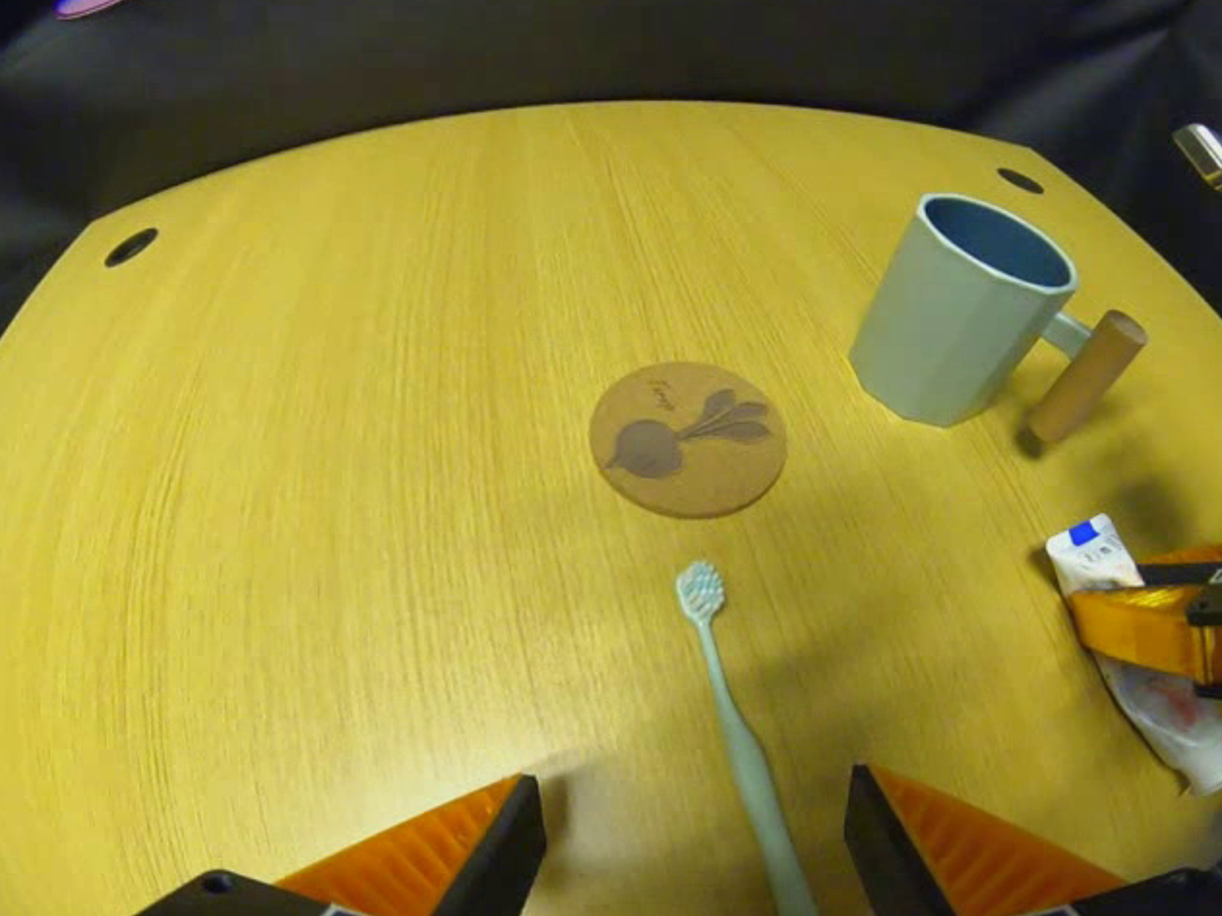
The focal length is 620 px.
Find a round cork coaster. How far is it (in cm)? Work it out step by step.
Pixel: (690, 436)
Edges: (591, 439), (785, 439)
Apparent span = 785 - 591 = 194 px
True span ≈ 7.9 cm
Distance = focal length · true span / apparent span = 620 · 7.9 / 194 = 25.2 cm
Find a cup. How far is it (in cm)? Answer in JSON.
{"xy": [975, 287], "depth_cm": 20.1}
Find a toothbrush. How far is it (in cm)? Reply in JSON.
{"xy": [698, 581], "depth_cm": 21.3}
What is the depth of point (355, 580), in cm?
20.1
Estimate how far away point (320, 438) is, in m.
0.23
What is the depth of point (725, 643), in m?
0.21
